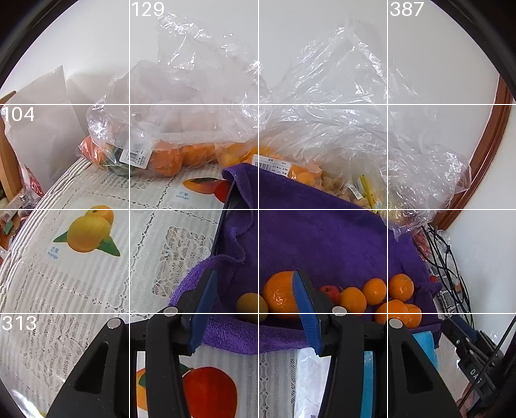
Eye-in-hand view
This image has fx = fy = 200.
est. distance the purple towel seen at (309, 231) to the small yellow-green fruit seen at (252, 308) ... 5.8 inches
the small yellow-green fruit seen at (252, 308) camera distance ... 5.6 inches
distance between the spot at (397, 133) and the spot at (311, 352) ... 7.3 inches
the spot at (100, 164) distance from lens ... 8.0 inches
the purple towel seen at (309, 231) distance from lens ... 10.1 inches
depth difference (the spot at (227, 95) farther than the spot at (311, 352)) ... 0.9 inches
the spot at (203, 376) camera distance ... 4.4 inches
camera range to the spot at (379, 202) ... 10.9 inches
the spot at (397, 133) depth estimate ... 4.4 inches
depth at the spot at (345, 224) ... 11.6 inches
